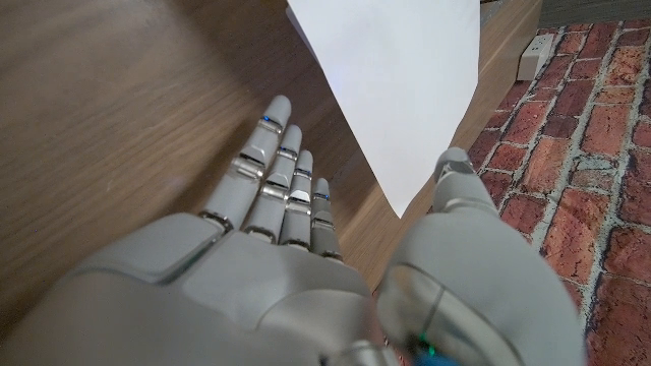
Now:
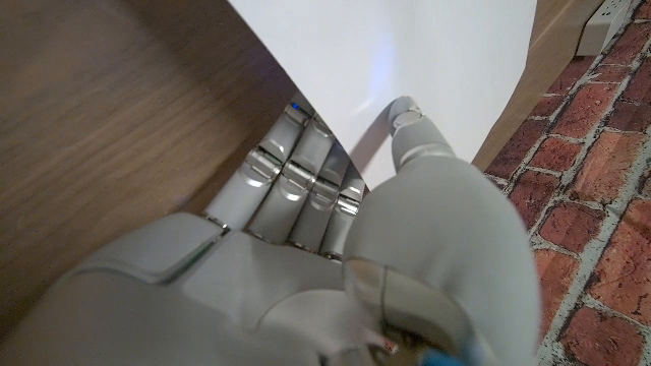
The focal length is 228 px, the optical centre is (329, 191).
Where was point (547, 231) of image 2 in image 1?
[506, 218]
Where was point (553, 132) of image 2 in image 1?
[504, 140]
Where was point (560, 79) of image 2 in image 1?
[507, 99]
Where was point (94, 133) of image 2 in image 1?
[169, 119]
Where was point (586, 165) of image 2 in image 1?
[530, 164]
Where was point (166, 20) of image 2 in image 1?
[225, 39]
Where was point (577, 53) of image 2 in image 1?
[517, 78]
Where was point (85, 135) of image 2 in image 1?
[164, 120]
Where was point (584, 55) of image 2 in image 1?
[523, 80]
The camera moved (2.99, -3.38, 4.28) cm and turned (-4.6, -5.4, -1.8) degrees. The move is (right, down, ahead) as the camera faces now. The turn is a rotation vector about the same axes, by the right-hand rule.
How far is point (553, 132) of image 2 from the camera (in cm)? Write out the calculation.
Same point in image 1: (504, 140)
Lens distortion: small
Without the rotation = (504, 140) rotated by (4.6, 5.4, 1.8) degrees = (547, 122)
Disparity in y = 122 - 132 = -10 px
Pixels from centre = 122 - 191 = -69 px
Depth = (focal length * move down - pixels from centre * move ahead) / disparity = (228 * (-3.38) - (-69) * 4.28) / (-10) = (-770.64 - (-295.32)) / (-10) = -475.32 / (-10) = 47.5 cm
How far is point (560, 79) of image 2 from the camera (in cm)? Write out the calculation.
Same point in image 1: (507, 99)
Lens distortion: small, but non-square pixels can throw off triangulation
Estimated depth ≈ 56.8 cm
